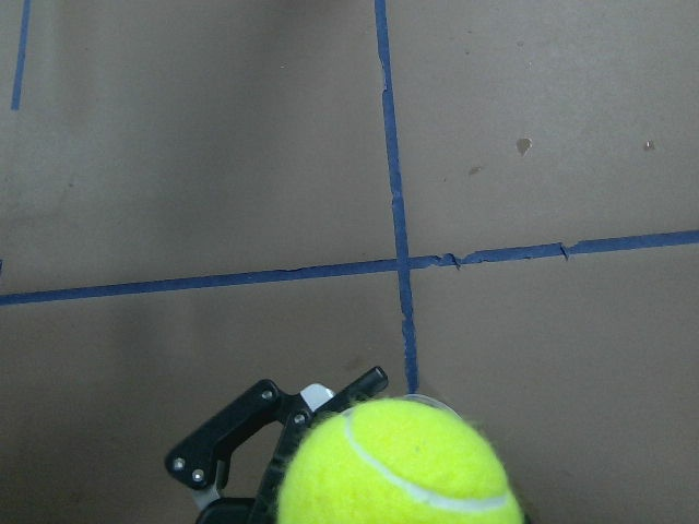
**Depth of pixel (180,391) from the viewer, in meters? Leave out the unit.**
0.436

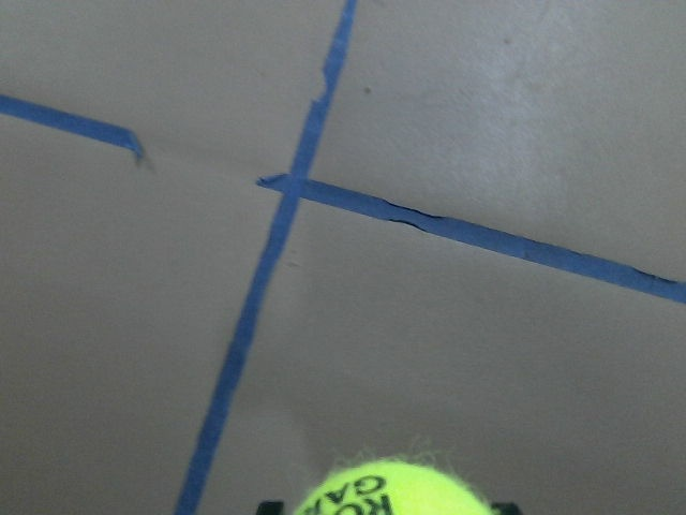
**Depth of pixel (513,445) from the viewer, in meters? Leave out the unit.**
0.216

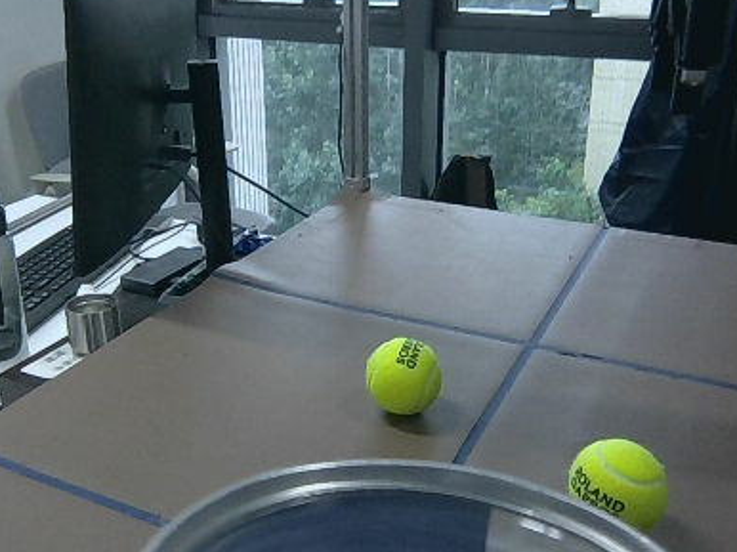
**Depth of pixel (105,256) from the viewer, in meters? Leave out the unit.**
1.059

